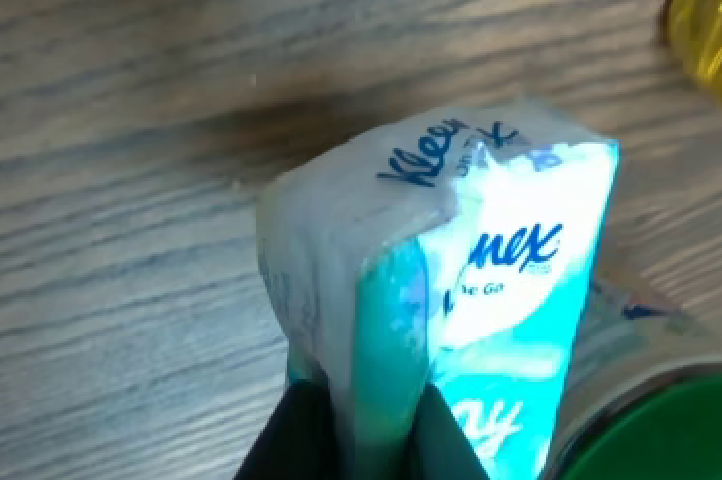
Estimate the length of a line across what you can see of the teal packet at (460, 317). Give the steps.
True size ≈ 4.3 cm
Opposite edges: (292, 352), (586, 292)
Apparent size = √((586 − 292)² + (352 − 292)²) = 300 px
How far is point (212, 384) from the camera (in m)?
0.17
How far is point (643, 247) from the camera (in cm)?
20.1
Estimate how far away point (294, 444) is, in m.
0.07
